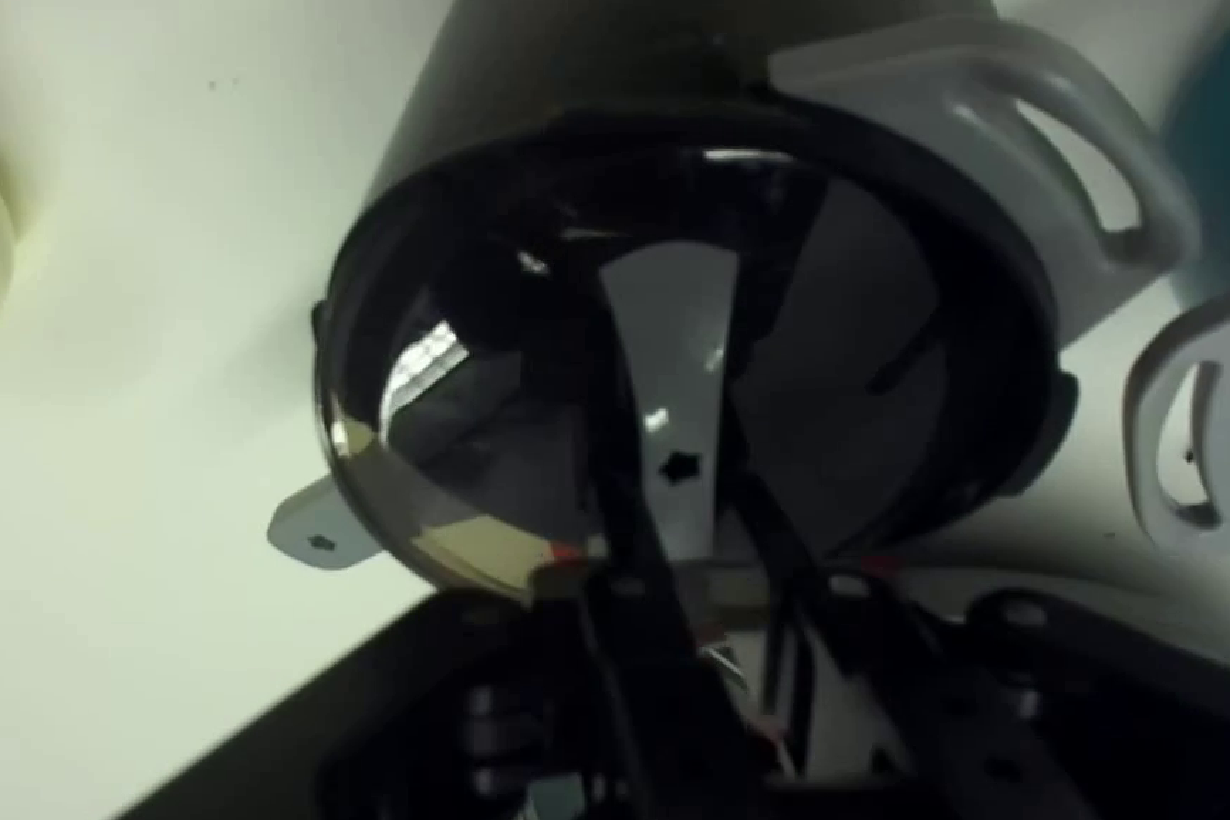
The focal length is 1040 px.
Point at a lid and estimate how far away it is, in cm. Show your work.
Location: (888, 355)
Endpoints: (319, 379), (1047, 295)
Size in pixels = sqrt((1047 - 319)^2 + (379 - 295)^2) = 733 px
Real size: about 10.6 cm
Distance = focal length * real size / size in pixels = 1040 * 10.6 / 733 = 15.0 cm
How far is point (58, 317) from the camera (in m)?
0.305
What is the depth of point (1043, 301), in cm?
14.3
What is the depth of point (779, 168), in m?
0.136
